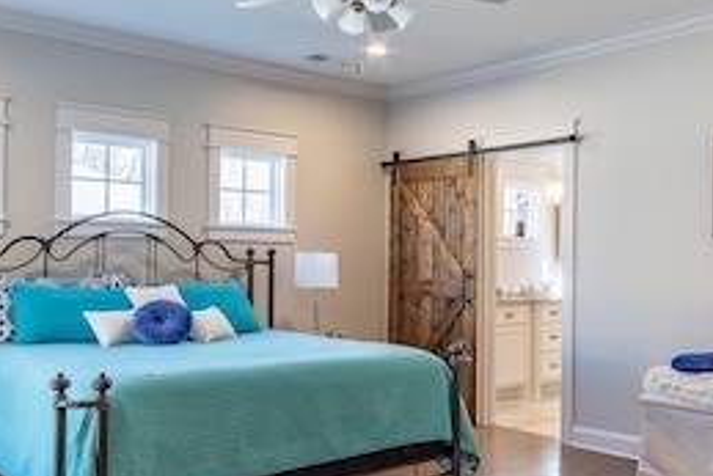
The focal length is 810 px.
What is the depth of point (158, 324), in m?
4.78
